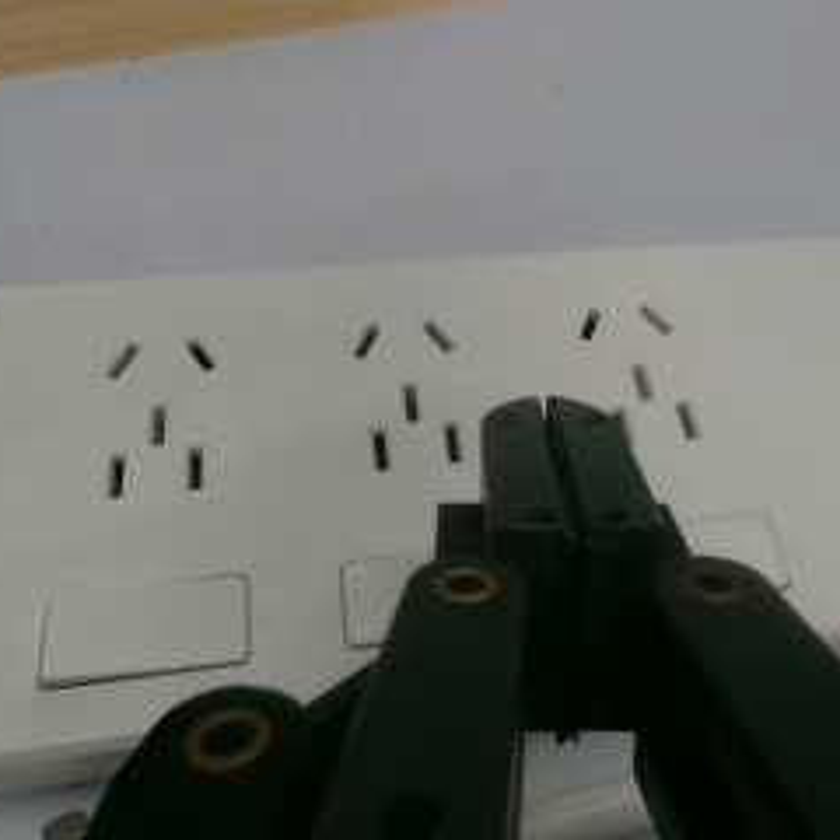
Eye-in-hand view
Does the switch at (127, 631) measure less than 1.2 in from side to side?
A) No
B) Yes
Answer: B)
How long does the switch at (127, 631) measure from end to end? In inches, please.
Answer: 1.1 in
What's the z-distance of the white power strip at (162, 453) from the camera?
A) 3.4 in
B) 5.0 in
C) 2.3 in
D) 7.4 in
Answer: B)
